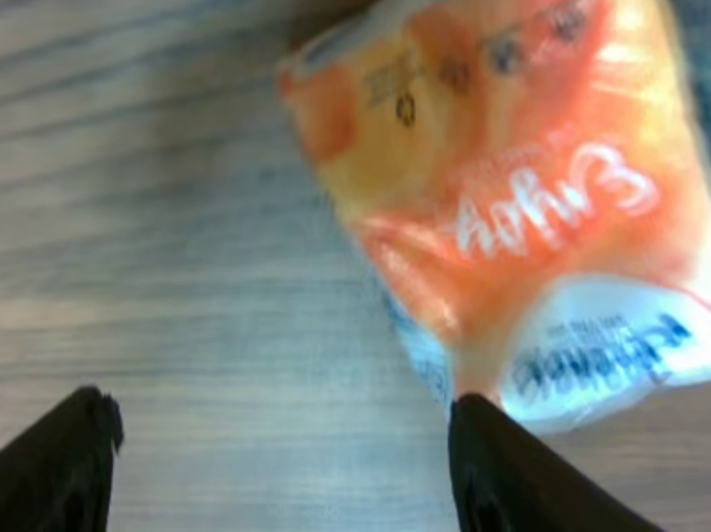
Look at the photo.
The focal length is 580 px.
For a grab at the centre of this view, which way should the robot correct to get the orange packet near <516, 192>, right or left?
right
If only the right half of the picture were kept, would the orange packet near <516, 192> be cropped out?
no
